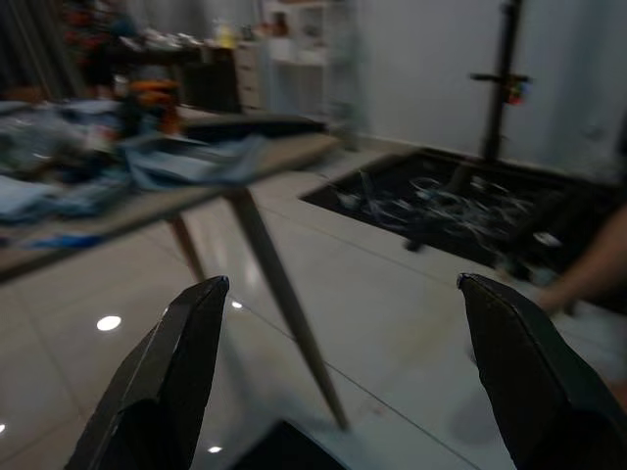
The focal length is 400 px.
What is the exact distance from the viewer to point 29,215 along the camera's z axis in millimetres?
477

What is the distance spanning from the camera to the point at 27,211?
0.485 meters

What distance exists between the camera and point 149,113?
0.657 meters

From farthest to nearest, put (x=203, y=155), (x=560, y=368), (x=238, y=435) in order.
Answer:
1. (x=238, y=435)
2. (x=203, y=155)
3. (x=560, y=368)

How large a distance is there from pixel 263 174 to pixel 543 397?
502mm

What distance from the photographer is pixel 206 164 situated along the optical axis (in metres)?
0.544

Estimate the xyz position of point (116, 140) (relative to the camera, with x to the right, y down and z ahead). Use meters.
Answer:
(-0.330, -0.146, 0.666)

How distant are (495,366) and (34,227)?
0.508 m

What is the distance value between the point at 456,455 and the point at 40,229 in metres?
0.897

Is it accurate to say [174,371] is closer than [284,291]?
Yes

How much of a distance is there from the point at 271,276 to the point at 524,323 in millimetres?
670

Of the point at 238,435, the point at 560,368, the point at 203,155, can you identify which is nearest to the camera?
the point at 560,368

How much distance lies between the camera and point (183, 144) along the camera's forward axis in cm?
60.8

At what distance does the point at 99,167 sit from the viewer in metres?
0.562

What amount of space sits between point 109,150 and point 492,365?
2.212 ft

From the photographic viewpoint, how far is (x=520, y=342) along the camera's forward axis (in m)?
0.079

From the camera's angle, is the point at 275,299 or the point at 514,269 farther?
the point at 514,269

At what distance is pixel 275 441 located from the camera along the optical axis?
0.953m

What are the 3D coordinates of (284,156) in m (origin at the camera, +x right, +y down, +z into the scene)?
(-0.042, -0.106, 0.589)

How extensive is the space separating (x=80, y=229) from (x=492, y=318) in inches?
18.05

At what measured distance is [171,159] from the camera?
553mm

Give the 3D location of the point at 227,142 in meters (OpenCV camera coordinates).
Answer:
(-0.140, -0.140, 0.654)

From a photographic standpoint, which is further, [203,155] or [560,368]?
[203,155]
